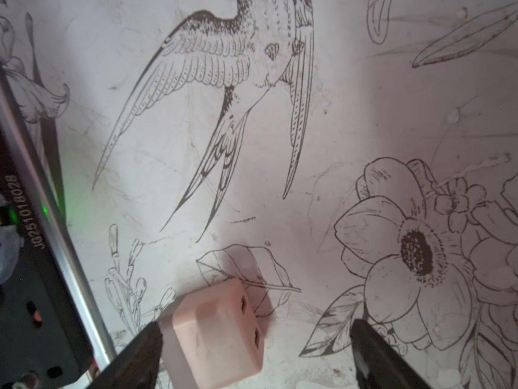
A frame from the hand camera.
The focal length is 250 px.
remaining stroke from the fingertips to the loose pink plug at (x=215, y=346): 0.4 in
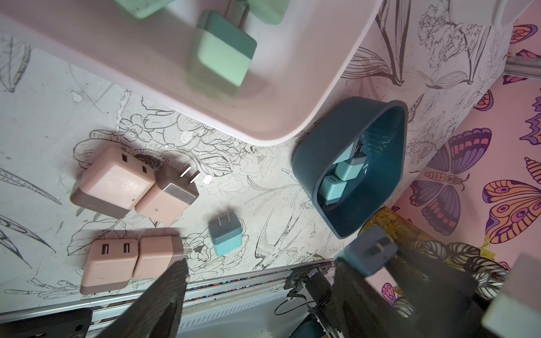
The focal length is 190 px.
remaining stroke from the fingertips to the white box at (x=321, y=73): 4.7 in
